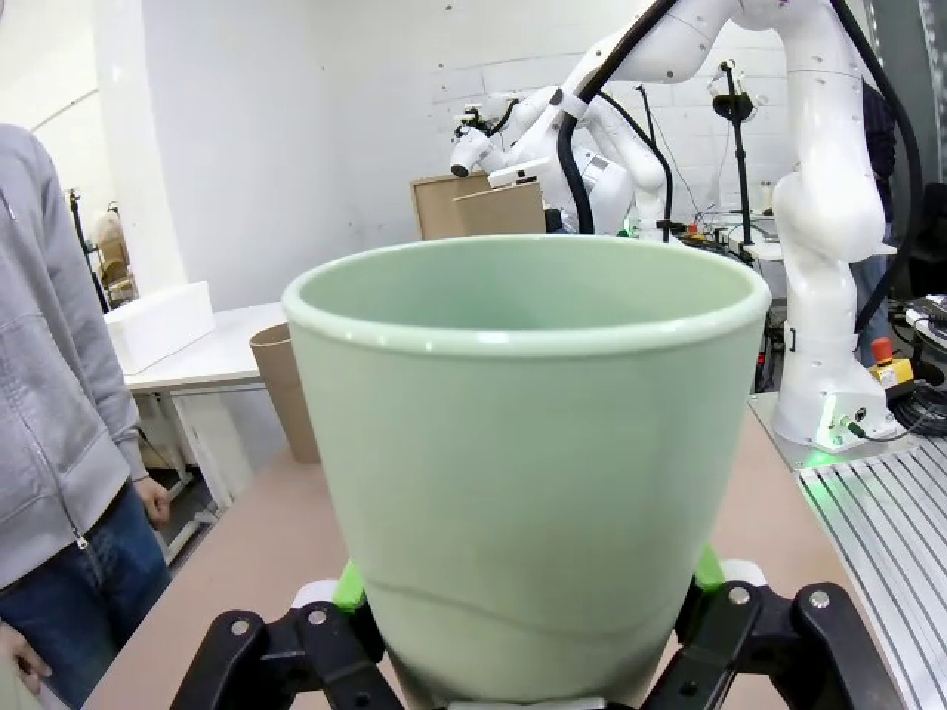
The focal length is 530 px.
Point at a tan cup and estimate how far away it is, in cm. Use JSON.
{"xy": [271, 346], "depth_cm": 57.2}
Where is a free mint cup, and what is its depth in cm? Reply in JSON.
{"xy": [527, 400], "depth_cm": 6.0}
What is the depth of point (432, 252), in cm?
11.7
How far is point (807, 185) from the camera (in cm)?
56.9
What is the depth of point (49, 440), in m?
0.482
